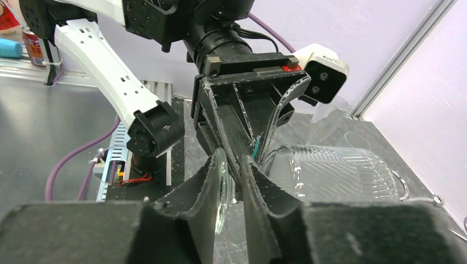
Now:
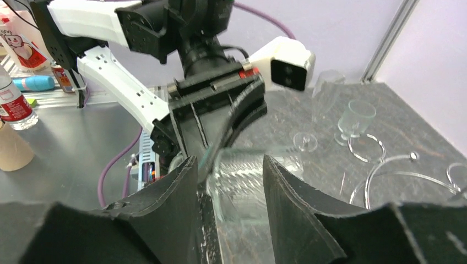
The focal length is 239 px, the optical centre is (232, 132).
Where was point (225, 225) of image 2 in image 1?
hidden
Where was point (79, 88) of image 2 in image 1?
[51, 62]
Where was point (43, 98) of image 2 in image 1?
[4, 65]
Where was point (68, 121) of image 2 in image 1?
[29, 96]
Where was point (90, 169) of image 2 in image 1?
[42, 157]
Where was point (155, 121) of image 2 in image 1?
[137, 112]
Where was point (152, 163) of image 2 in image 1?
[122, 163]
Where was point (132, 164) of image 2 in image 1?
[98, 160]
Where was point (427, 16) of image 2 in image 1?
[421, 66]
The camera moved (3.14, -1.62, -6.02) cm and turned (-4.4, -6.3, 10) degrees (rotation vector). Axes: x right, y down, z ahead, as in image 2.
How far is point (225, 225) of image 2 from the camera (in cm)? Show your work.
Match in image 1: hidden, so can't triangulate
Depth by eye ~ 47.7 cm
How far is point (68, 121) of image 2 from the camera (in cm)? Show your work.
Match in image 1: (29, 96)
Lens distortion: small
With the camera's turn undone = (29, 96) rotated by (4.4, 6.3, -10) degrees = (65, 112)
Parallax in y = 112 - 121 = -9 px, too small to triangulate
Depth by eye ~ 64.0 cm
